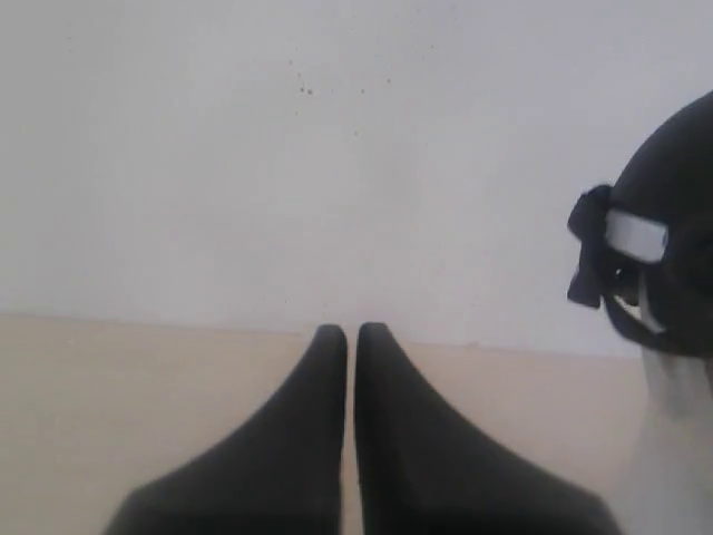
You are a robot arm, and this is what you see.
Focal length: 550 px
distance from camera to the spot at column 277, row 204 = 67.5 cm.
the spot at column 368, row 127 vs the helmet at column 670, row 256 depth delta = 39.3 cm.
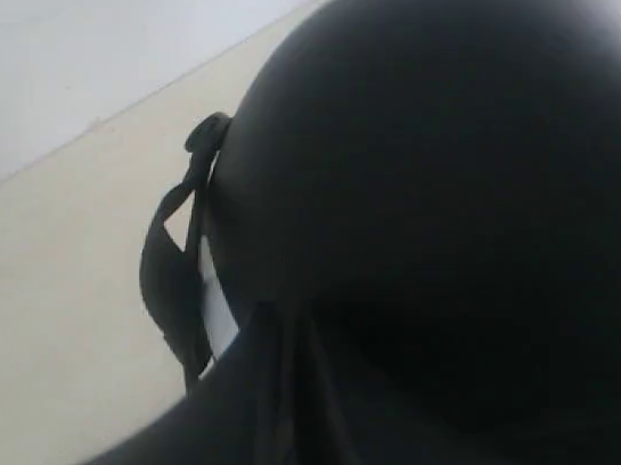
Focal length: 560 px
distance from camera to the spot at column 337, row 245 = 11.8 cm.
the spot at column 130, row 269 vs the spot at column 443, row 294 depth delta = 41.1 cm.
